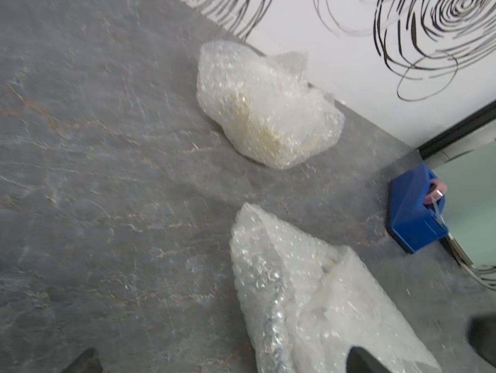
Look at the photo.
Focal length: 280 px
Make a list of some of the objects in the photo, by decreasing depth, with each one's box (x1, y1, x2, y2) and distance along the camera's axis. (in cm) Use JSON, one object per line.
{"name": "blue plastic box", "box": [387, 164, 448, 254], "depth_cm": 43.1}
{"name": "bubble wrap", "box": [197, 41, 344, 169], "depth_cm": 27.9}

